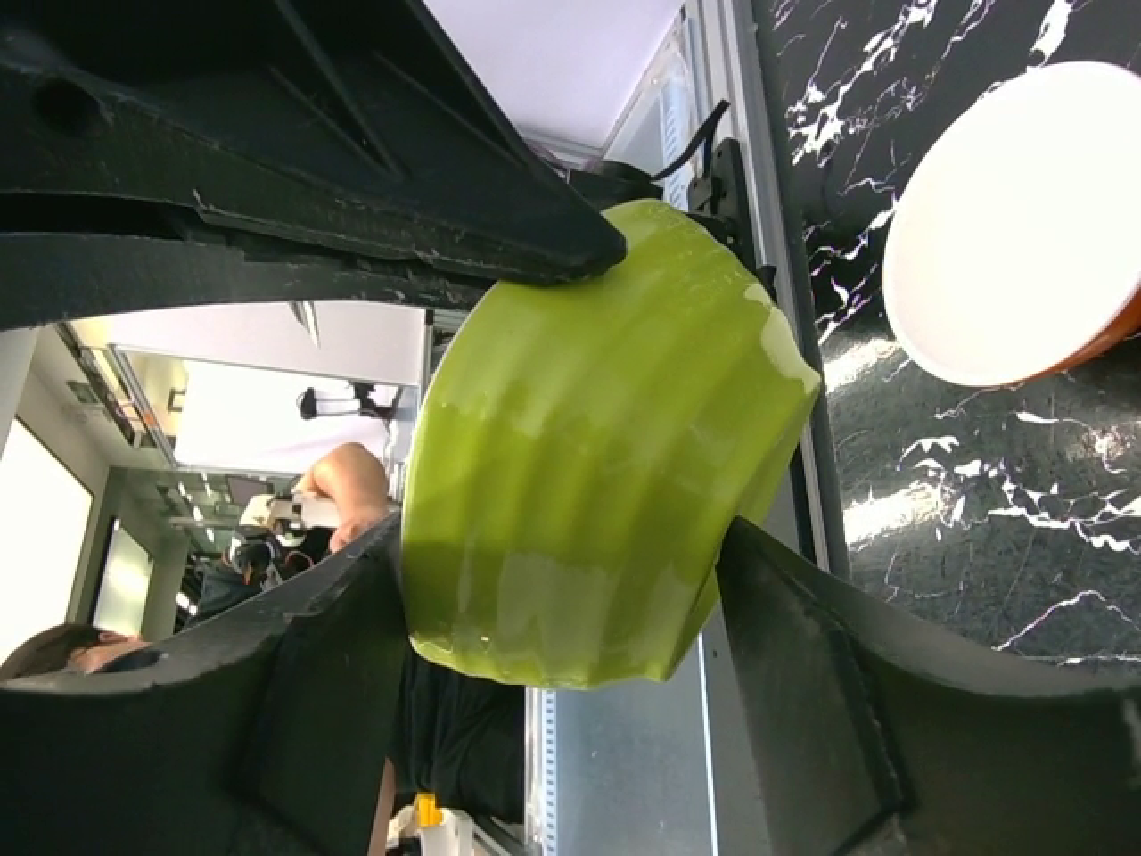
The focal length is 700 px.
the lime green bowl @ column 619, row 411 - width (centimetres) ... 5.4
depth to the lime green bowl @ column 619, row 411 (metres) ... 0.109
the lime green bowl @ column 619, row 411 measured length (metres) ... 0.096
